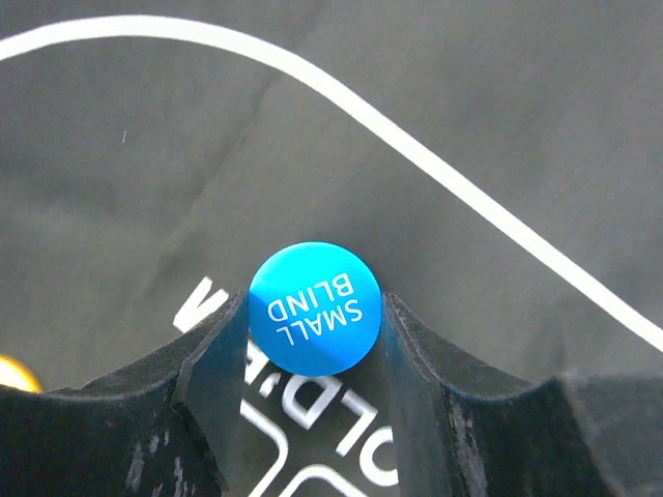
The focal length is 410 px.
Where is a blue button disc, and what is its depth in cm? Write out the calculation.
Location: (314, 294)
Opposite edges: (314, 242), (314, 376)
Size in the image = 376 - 242 = 134 px
Real size ≈ 4.8 cm
Distance from the camera = focal length × real size / size in the image = 410 × 4.8 / 134 = 14.7 cm
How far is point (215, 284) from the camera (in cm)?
16.1
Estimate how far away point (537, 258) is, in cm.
15.7
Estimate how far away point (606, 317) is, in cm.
15.6
